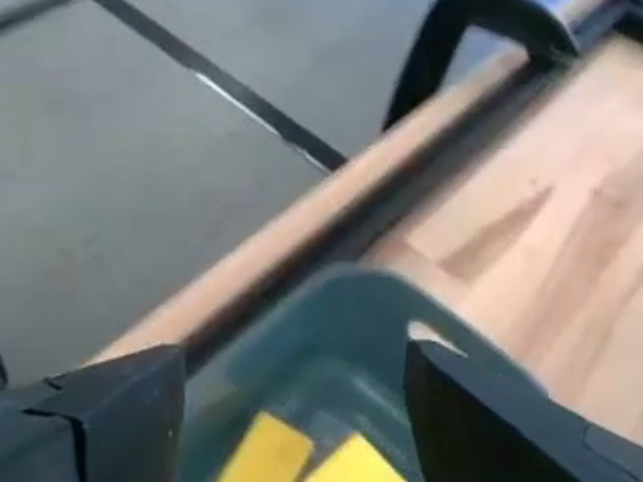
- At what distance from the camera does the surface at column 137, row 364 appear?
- 9 cm from the camera.
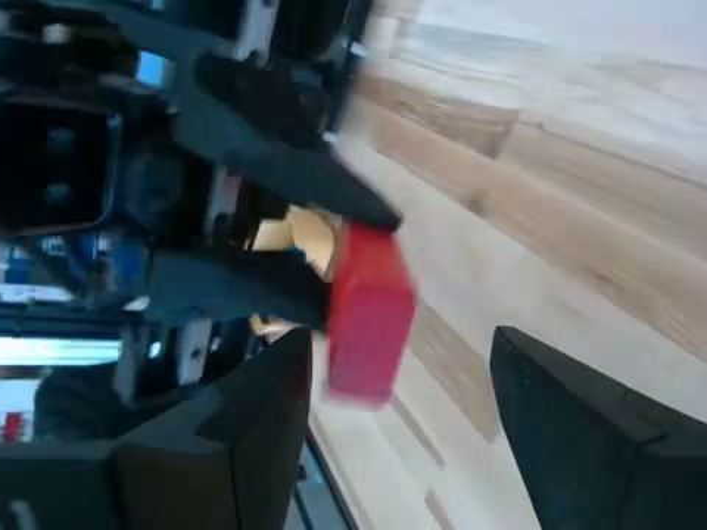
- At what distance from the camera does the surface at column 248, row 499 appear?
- 7 cm from the camera.
